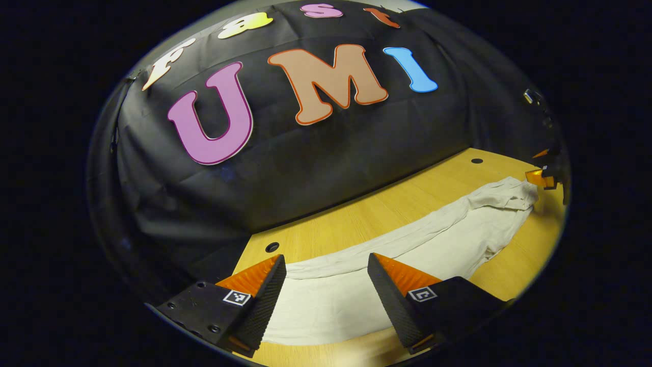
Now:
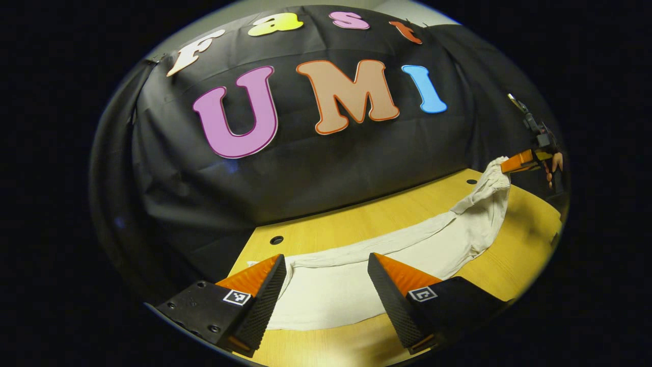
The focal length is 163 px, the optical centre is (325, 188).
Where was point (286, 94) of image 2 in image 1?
[259, 88]
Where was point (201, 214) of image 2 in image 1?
[193, 227]
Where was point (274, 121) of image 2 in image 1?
[249, 118]
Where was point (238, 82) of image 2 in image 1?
[208, 84]
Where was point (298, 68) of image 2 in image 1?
[270, 60]
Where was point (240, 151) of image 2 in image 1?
[219, 155]
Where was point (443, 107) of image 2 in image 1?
[433, 85]
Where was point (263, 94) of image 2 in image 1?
[234, 91]
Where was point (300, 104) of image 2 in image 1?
[276, 96]
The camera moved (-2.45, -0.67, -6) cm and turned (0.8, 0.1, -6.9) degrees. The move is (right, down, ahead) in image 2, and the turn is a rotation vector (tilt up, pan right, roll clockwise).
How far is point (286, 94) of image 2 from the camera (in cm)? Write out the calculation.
Same point in image 1: (259, 88)
Lens distortion: too large to triangulate
Depth ≈ 40.2 cm
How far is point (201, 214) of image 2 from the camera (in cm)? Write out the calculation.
Same point in image 1: (193, 227)
Lens distortion: too large to triangulate
Depth ≈ 51.6 cm
